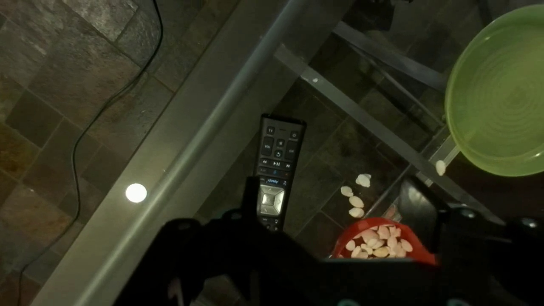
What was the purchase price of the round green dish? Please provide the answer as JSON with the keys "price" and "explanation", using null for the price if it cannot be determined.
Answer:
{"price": null, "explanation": "The purchase price of the green dish cannot be determined from the photo."}
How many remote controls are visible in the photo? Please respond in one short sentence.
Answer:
There is one remote control visible.
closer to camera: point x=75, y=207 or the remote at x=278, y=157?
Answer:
remote at x=278, y=157
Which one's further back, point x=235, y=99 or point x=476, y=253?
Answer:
point x=235, y=99
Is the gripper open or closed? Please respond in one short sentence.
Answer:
The gripper is open.
